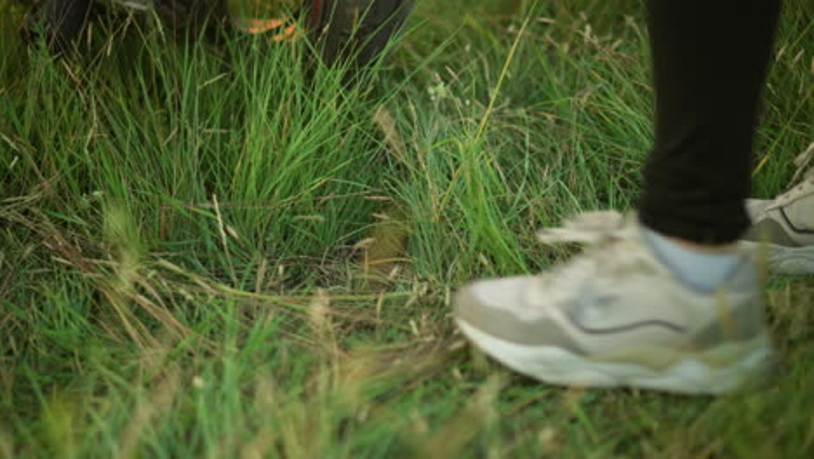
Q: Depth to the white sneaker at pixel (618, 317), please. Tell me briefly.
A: Depth: 106.7 cm.
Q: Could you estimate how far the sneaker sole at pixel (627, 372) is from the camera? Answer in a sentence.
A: That's 108.1 cm.
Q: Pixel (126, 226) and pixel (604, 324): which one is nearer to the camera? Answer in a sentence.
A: I'd say pixel (604, 324).
